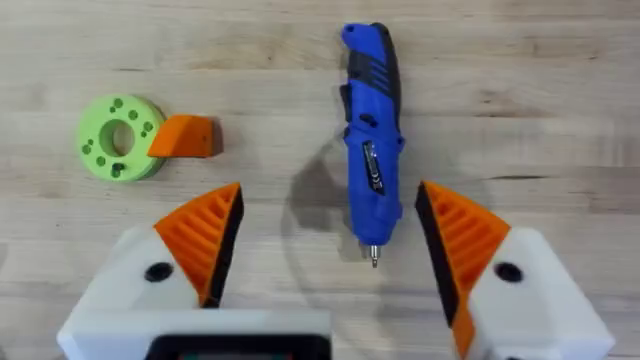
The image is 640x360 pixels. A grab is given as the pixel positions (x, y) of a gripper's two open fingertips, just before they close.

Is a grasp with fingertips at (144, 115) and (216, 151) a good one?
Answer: Yes

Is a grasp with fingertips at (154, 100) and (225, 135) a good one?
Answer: No

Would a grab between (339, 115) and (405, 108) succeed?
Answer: Yes

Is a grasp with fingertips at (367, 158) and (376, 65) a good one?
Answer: No

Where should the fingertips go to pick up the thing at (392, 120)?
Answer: [[333, 139], [414, 132]]

